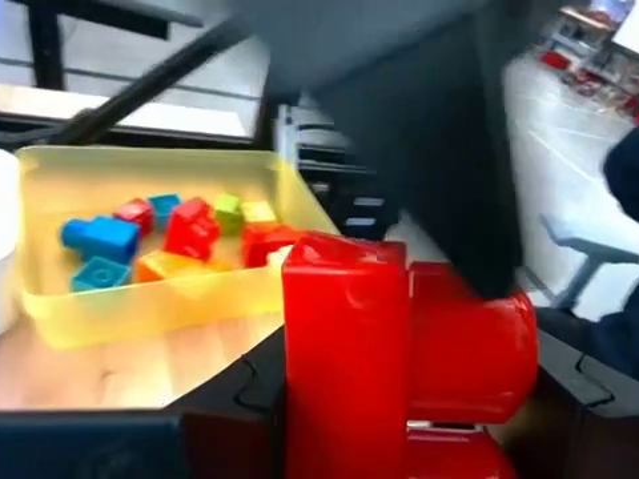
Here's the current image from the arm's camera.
Which is the more distant of the spot at pixel (x=254, y=334) and the spot at pixel (x=466, y=226)?
spot at pixel (x=254, y=334)
Nearer to camera: the spot at pixel (x=48, y=278), or the spot at pixel (x=623, y=334)?
spot at pixel (x=48, y=278)
Not the pixel distance, the real one: how far is the spot at pixel (x=48, y=278) from the spot at pixel (x=623, y=334)? [metres] Round it. Digits only.
0.84
What's farther from the viewpoint: the spot at pixel (x=79, y=397) or the spot at pixel (x=589, y=269)?
spot at pixel (x=589, y=269)
How far are the spot at pixel (x=589, y=269) and the spot at pixel (x=254, y=334) from each other? [metres] Round it. Digits only.
0.80
Please report the distance between the lens and the spot at pixel (x=289, y=349). [metres] Round it. Digits only.
0.07
Estimate the real-world distance between the spot at pixel (x=466, y=226) and the spot at pixel (x=289, y=349). [metres] Round it. Digits only.
0.03
